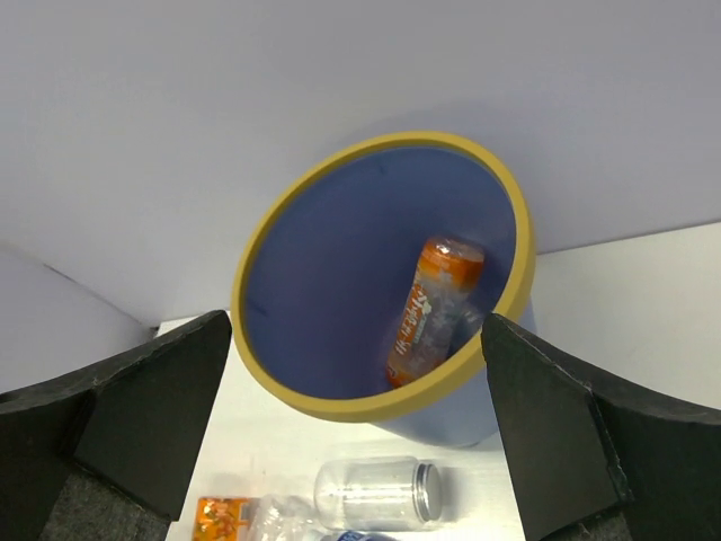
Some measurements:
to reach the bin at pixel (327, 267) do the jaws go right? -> No
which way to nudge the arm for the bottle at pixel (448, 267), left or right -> right
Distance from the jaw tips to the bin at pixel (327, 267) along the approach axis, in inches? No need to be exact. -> Looks like 9 in.
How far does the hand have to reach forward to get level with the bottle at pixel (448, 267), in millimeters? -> About 195 mm.
